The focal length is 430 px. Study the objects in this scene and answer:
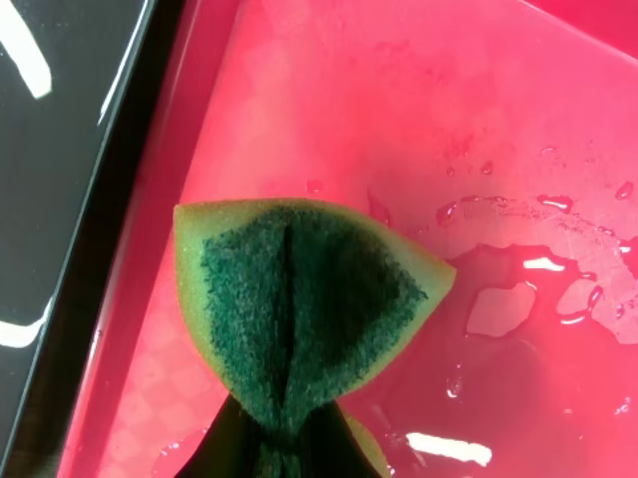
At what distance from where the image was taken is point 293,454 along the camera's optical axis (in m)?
0.07

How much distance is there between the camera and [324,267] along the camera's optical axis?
7.5 centimetres

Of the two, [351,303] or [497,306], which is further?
[497,306]

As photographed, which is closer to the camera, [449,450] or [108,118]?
[108,118]

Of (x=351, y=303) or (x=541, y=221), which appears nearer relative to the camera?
(x=351, y=303)

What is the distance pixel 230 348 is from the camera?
0.07m

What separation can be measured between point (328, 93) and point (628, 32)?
10.2cm

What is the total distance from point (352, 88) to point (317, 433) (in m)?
0.11

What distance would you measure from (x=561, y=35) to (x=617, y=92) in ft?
0.10

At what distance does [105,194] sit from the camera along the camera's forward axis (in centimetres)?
13.1

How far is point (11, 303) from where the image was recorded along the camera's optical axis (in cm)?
13.4

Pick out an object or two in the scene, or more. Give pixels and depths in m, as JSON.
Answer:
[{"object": "wet tray floor", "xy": [415, 108], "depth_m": 0.146}, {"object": "sponge", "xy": [302, 299], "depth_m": 0.073}]

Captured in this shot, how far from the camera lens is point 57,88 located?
0.12 metres

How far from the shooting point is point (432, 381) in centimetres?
17.4

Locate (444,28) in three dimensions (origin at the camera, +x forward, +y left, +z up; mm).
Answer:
(140, -39, 67)

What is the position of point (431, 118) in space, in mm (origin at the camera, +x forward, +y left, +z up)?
(148, -37, 40)

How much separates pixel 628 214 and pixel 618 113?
4.0cm

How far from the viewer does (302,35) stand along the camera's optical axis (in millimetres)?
131
